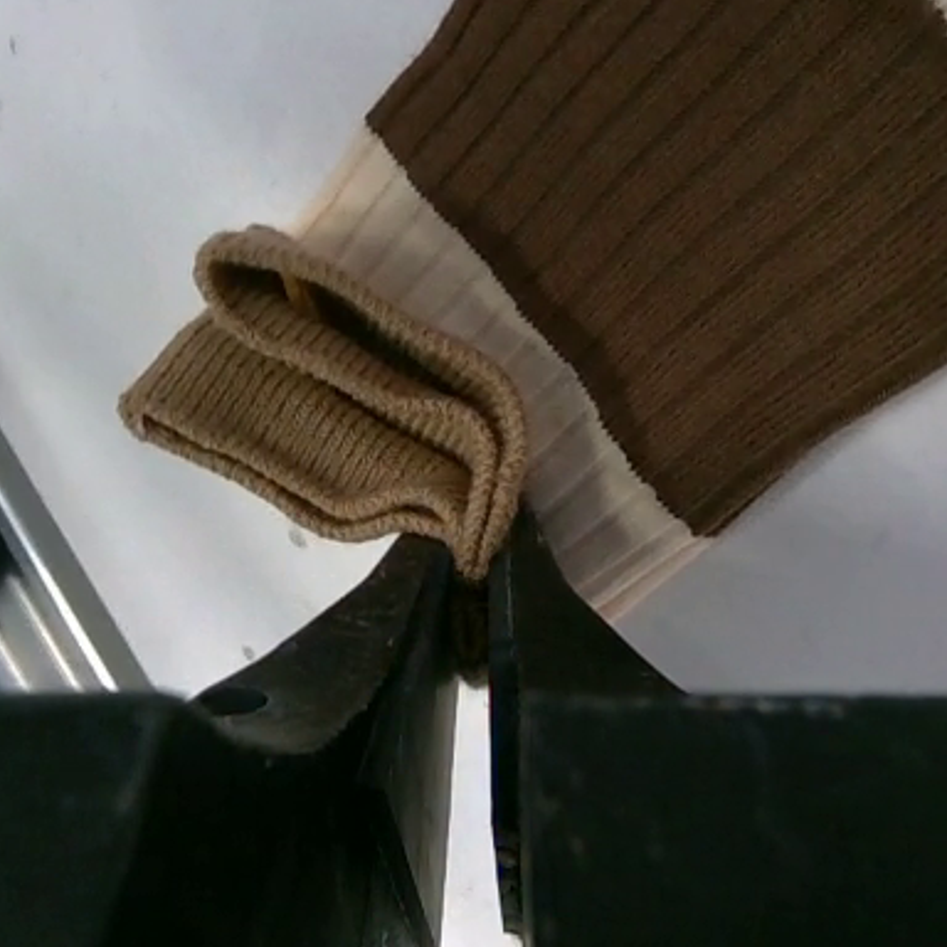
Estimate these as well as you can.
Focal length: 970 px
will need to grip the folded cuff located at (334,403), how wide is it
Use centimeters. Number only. 3.2
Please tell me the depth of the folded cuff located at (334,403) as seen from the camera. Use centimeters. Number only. 13.1
